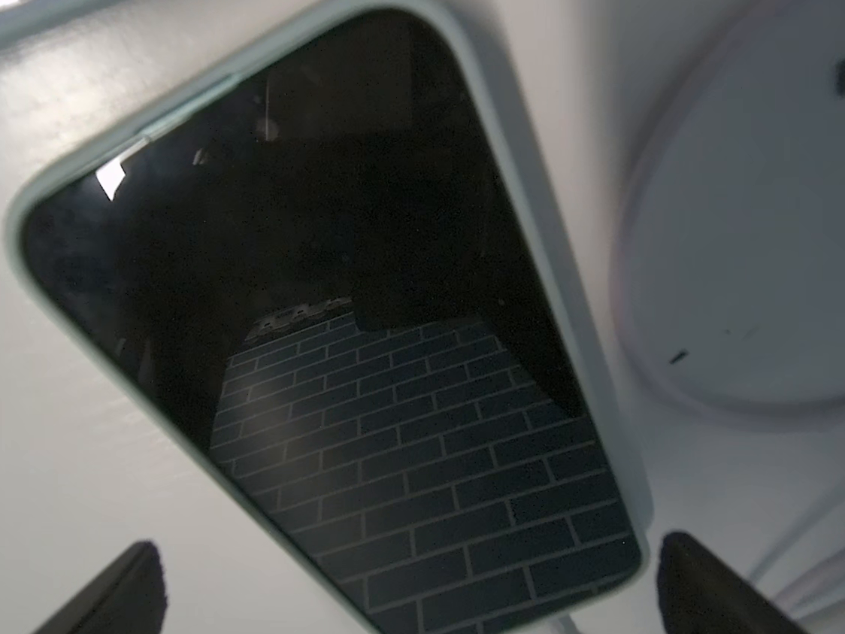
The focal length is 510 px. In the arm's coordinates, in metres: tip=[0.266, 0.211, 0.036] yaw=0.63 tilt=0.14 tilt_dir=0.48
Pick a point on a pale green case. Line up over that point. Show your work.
Pale green case: at (332, 308)
Where the gripper would land: (386, 450)
Error right in the image ≈ -0.010 m
Error up in the image ≈ 0.037 m
Image right, in the arm's axes = (cos(yaw), sin(yaw)) = (cos(0.63), sin(0.63)) = (0.808, 0.589)
Image up, in the arm's axes = (-sin(yaw), cos(yaw)) = (-0.589, 0.808)
Move = error right × image right + error up × image up = -0.010 × (0.808, 0.589) + 0.037 × (-0.589, 0.808) = (-0.030, 0.024) m
New position = tip + move = (0.266, 0.211) + (-0.030, 0.024) = (0.236, 0.235) m
Distance to move = √((-0.030)² + 0.024²) = 0.038 m
Lined up already (within 0.02 m)? 0.038 ≥ 0.02, so no
